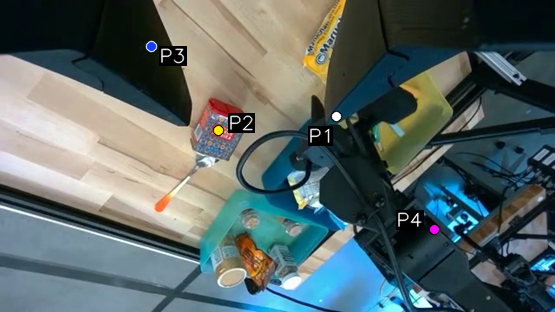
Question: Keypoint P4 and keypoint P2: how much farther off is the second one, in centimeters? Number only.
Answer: 14.6

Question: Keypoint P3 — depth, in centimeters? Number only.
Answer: 8.5

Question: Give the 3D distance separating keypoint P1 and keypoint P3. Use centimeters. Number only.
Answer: 6.3

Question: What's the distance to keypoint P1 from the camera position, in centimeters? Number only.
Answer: 9.8

